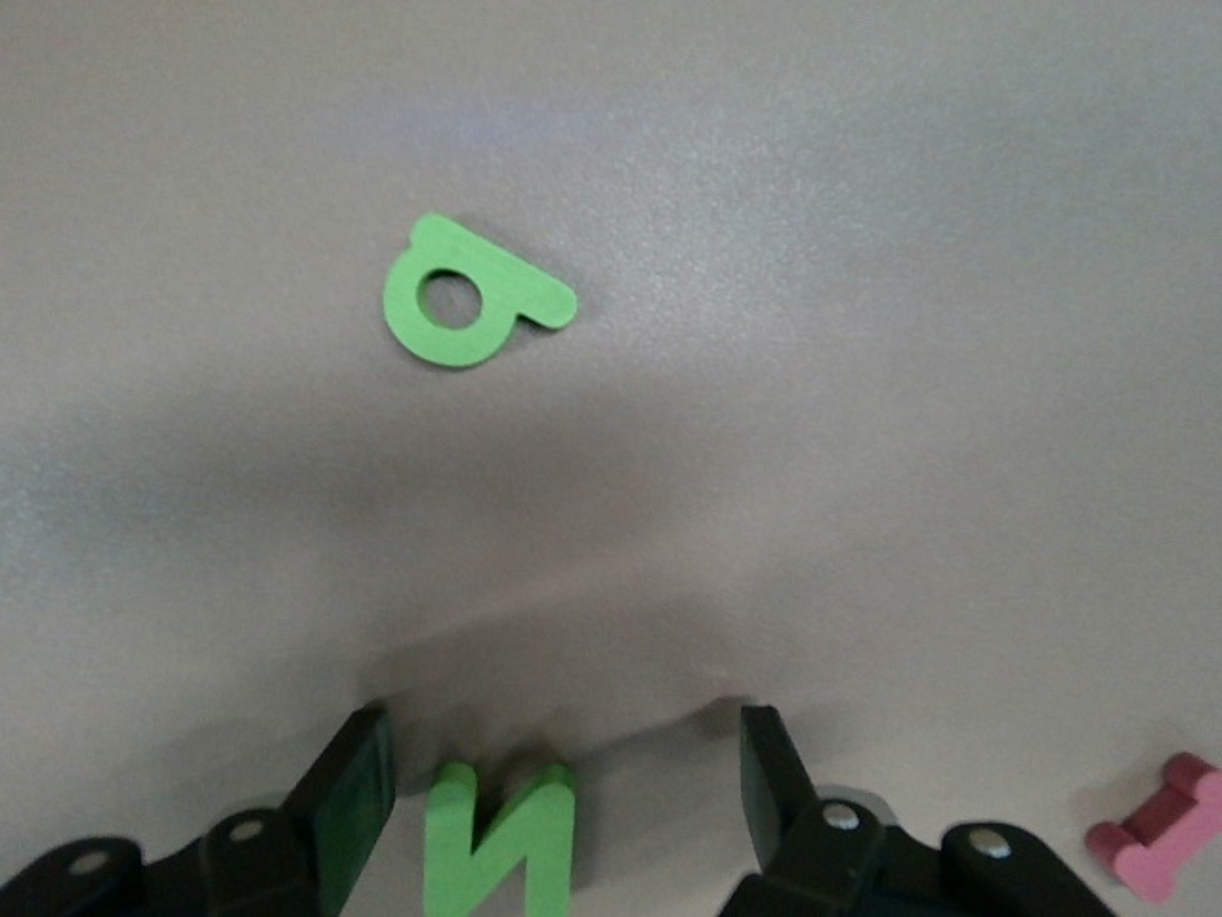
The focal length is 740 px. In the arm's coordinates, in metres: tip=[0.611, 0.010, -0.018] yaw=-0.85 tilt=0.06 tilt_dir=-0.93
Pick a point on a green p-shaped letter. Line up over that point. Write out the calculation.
Green p-shaped letter: pixel (463, 291)
Going straight down, the gripper lands at: (566, 730)
Gap right in the picture ≈ -0.017 m
Gap up in the picture ≈ 0.094 m
Picture right, in the arm's axes = (cos(yaw), sin(yaw)) = (cos(-0.85), sin(-0.85)) = (0.660, -0.751)
Picture up, in the arm's axes = (-sin(yaw), cos(yaw)) = (0.751, 0.660)
Move = gap right * picture right + gap up * picture up = -0.017 * (0.660, -0.751) + 0.094 * (0.751, 0.660) = (0.059, 0.075) m
New position = tip + move = (0.611, 0.010) + (0.059, 0.075) = (0.670, 0.085) m
Length of the move = sqrt(0.059^2 + 0.075^2) = 0.095 m
Lined up before the move (within 0.02 m)? 0.095 >= 0.02, so no
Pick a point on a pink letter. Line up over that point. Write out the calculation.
Pink letter: pixel (1163, 828)
Going straight down, the gripper lands at: (566, 730)
Gap right in the picture ≈ 0.129 m
Gap up in the picture ≈ -0.020 m
Picture right, in the arm's axes = (cos(yaw), sin(yaw)) = (cos(-0.85), sin(-0.85)) = (0.660, -0.751)
Picture up, in the arm's axes = (-sin(yaw), cos(yaw)) = (0.751, 0.660)
Move = gap right * picture right + gap up * picture up = 0.129 * (0.660, -0.751) + (-0.020) * (0.751, 0.660) = (0.070, -0.110) m
New position = tip + move = (0.611, 0.010) + (0.070, -0.110) = (0.681, -0.100) m
Length of the move = sqrt(0.070^2 + (-0.110)^2) = 0.130 m
Lined up before the move (within 0.02 m)? 0.130 >= 0.02, so no
